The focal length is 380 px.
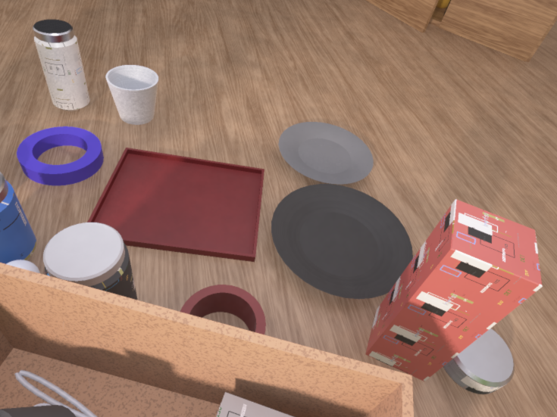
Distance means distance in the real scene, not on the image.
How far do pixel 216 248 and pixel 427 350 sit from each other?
30.2 centimetres

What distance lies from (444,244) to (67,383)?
1.319 feet

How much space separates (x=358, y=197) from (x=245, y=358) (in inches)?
15.65

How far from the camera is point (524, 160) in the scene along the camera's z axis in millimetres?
858

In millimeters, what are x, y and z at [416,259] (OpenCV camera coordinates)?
(153, 56, 422)

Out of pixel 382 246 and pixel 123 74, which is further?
pixel 123 74

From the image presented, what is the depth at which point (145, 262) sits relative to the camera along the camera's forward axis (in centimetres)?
51.9

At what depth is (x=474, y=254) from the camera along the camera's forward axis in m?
0.320

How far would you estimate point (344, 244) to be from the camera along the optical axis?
1.947 feet

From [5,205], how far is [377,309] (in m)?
0.467

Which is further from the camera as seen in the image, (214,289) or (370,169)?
(370,169)

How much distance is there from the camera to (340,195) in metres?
0.650

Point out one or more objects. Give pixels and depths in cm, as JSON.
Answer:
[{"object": "can", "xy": [483, 365], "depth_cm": 45.9}, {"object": "tray", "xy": [183, 204], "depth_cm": 59.6}, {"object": "plate", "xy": [341, 241], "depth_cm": 59.8}, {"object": "cup", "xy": [133, 100], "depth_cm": 66.6}]

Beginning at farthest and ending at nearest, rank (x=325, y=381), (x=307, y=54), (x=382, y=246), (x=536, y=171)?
(x=307, y=54), (x=536, y=171), (x=382, y=246), (x=325, y=381)

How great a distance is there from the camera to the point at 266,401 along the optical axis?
1.237 feet

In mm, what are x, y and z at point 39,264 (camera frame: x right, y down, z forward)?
(-302, 71, 493)

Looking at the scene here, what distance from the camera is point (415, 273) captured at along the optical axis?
40.0 cm

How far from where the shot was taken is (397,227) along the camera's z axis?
2.017ft
